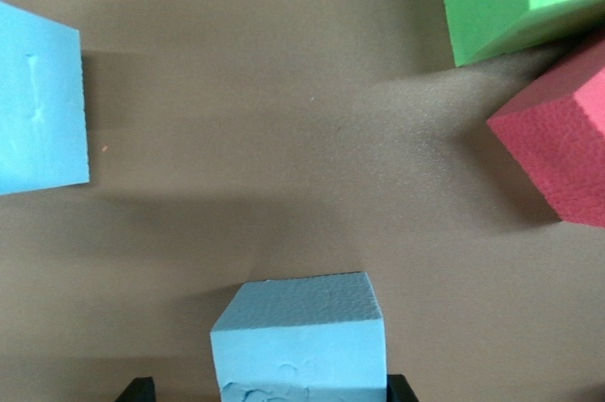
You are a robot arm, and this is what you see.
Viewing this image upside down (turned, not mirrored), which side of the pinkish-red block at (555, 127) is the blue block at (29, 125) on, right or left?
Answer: right
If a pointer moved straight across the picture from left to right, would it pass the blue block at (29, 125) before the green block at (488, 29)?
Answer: yes
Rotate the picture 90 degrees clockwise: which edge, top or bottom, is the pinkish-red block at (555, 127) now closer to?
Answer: bottom
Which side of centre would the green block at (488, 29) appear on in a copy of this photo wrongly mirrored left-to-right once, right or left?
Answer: left
